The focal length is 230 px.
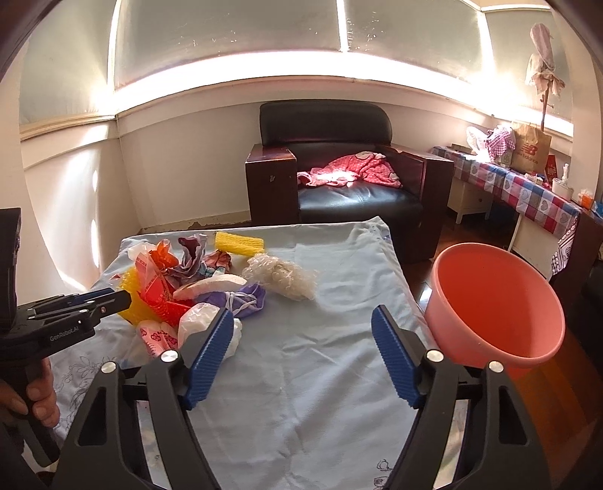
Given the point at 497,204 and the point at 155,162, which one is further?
the point at 497,204

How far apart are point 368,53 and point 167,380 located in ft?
5.829

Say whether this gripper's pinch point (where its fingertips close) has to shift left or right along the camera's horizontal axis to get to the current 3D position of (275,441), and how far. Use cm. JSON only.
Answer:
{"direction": "left", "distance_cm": 2.3}

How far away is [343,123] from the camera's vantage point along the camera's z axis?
121.6cm

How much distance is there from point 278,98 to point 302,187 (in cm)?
67.7

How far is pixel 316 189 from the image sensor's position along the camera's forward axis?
1.008 m

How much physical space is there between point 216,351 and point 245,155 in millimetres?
1487

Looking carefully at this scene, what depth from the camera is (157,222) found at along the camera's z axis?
4.998ft

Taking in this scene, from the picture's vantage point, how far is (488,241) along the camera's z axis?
1256 millimetres

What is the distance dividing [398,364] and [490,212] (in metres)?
2.185

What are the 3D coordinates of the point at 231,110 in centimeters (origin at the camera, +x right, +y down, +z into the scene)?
(-44.1, -85.2, 120.8)

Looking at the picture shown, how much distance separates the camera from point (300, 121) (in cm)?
118.3

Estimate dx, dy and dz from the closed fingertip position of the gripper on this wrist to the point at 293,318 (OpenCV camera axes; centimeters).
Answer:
(-1.2, 4.5, 13.1)

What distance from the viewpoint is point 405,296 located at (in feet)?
0.851

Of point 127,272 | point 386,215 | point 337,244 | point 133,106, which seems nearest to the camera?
point 127,272

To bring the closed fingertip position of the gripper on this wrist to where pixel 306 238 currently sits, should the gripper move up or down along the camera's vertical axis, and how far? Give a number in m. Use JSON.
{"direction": "up", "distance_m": 0.053}

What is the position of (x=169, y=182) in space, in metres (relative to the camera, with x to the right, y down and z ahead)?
(-0.929, -0.458, 1.381)

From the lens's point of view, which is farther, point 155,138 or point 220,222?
point 220,222

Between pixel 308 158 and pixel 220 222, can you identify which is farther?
pixel 220 222

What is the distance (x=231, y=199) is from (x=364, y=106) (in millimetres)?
1088

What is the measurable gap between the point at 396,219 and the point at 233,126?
3.620 feet

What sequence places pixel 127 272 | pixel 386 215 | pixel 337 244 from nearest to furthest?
pixel 127 272
pixel 337 244
pixel 386 215

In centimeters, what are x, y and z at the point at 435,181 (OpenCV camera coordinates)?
(58.7, -29.3, 87.4)

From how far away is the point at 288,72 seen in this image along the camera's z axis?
1.118 m

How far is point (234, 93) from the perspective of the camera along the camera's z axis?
112.9cm

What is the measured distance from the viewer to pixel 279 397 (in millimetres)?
176

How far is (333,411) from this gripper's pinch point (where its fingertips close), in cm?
11.0
